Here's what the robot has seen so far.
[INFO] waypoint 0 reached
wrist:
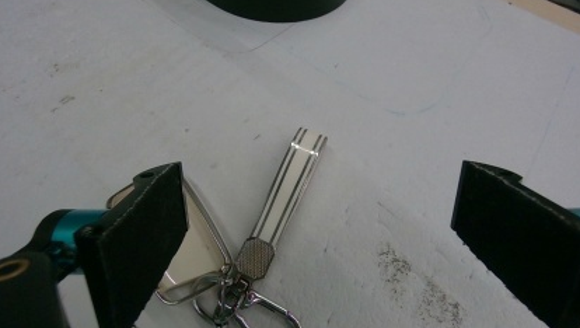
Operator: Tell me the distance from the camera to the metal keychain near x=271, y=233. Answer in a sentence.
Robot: From where the picture was taken, the metal keychain near x=271, y=233 is about 5.9 inches away.
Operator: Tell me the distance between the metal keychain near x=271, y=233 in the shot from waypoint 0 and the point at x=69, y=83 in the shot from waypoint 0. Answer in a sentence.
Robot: The metal keychain near x=271, y=233 in the shot from waypoint 0 and the point at x=69, y=83 in the shot from waypoint 0 sit about 6.8 inches from each other.
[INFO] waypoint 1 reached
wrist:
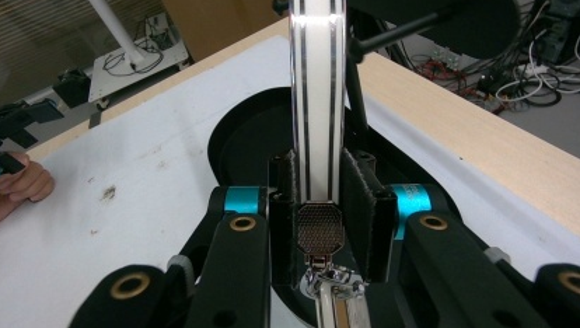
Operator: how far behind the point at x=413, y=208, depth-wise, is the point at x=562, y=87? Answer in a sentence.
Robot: The camera's distance to the point at x=562, y=87 is greater than its distance to the point at x=413, y=208 by 41.0 inches.
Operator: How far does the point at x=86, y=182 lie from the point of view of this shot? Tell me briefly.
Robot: The scene depth at the point at x=86, y=182 is 15.8 inches.
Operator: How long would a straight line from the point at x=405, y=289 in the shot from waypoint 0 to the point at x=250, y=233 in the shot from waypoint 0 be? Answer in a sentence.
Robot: A string stretched from the point at x=405, y=289 in the shot from waypoint 0 to the point at x=250, y=233 in the shot from waypoint 0 would measure 3.3 inches.
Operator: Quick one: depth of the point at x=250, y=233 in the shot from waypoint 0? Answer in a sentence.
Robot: The point at x=250, y=233 in the shot from waypoint 0 appears at a camera distance of 6.4 inches.
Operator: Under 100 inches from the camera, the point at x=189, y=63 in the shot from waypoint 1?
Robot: yes
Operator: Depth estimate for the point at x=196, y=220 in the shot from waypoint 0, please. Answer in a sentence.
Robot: The point at x=196, y=220 in the shot from waypoint 0 appears at a camera distance of 6.2 inches.
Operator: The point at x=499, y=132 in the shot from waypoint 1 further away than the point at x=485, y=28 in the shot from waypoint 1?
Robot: yes
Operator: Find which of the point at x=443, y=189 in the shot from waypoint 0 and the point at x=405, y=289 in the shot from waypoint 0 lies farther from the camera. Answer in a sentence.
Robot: In terms of distance to the camera, between the point at x=443, y=189 in the shot from waypoint 0 and the point at x=405, y=289 in the shot from waypoint 0 the larger belongs to the point at x=443, y=189 in the shot from waypoint 0.
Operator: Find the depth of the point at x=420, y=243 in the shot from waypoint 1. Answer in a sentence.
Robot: The estimated depth of the point at x=420, y=243 in the shot from waypoint 1 from the camera is 2.4 inches.
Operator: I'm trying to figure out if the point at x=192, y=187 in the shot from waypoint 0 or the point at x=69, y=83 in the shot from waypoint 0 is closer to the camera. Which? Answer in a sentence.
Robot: For the point at x=192, y=187 in the shot from waypoint 0 versus the point at x=69, y=83 in the shot from waypoint 0, closer to the camera is the point at x=192, y=187 in the shot from waypoint 0.
